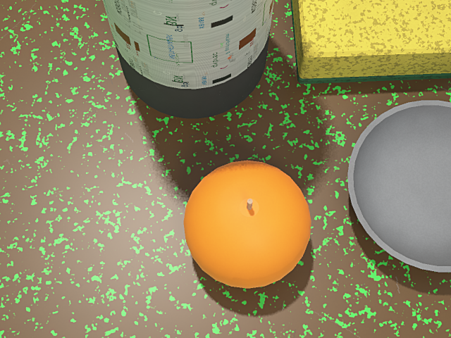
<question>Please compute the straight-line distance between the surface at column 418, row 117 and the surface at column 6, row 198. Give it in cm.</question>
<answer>Estimated: 23.4 centimetres.</answer>
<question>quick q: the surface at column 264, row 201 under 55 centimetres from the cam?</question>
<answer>Yes.</answer>
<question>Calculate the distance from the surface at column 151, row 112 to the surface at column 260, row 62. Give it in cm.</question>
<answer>7.0 centimetres</answer>
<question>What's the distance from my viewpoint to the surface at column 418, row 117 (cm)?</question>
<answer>I'd estimate 41.5 centimetres.</answer>
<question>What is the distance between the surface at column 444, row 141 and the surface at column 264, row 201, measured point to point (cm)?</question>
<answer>roughly 12.8 centimetres</answer>
